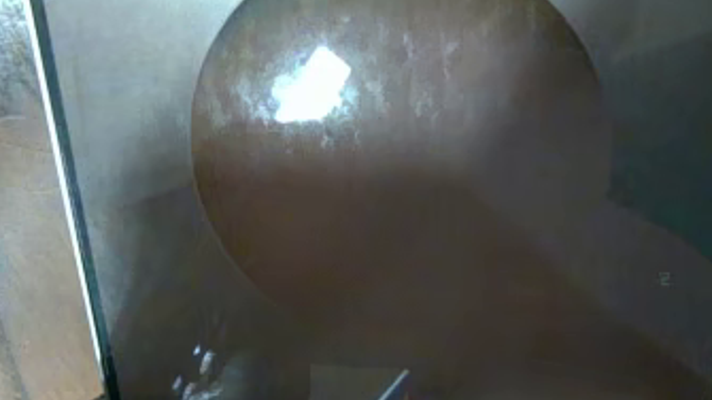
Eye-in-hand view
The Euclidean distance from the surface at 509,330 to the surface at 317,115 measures 0.035 m.
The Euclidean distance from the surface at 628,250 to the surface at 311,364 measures 0.042 m.
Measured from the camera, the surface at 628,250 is 0.080 m away.
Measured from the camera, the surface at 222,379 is 0.091 m away.
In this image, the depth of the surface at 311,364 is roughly 0.088 m.
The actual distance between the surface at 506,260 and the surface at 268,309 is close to 0.030 m.
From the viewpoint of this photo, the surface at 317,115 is 0.079 m away.
